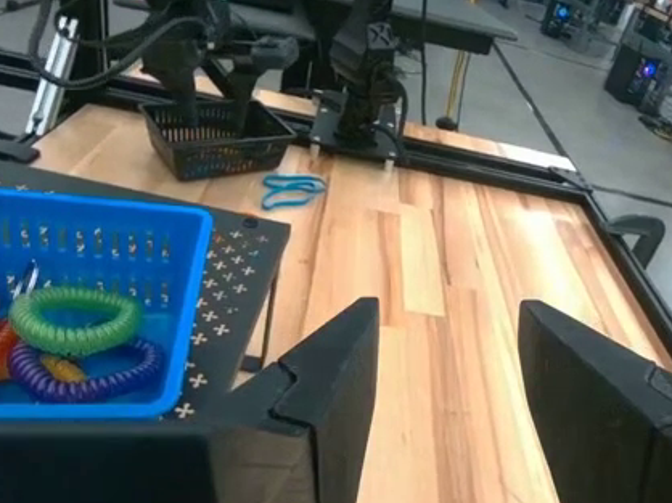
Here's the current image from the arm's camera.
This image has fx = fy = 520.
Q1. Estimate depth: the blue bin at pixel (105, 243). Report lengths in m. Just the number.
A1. 0.236

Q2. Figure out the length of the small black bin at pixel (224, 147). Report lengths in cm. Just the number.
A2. 16.3

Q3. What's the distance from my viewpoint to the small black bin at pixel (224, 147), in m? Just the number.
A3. 0.605

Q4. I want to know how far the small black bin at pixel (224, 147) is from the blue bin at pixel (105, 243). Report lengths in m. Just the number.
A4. 0.391

